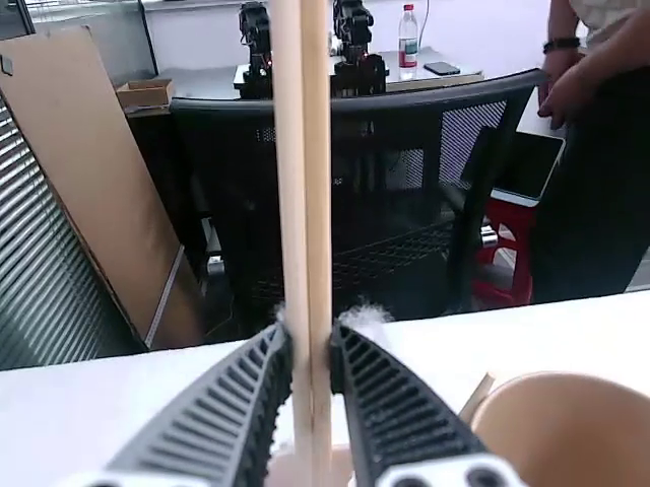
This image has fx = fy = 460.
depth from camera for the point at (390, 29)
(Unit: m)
About 2.09 metres from the camera.
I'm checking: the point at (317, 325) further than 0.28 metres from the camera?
No
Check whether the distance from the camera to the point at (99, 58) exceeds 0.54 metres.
Yes
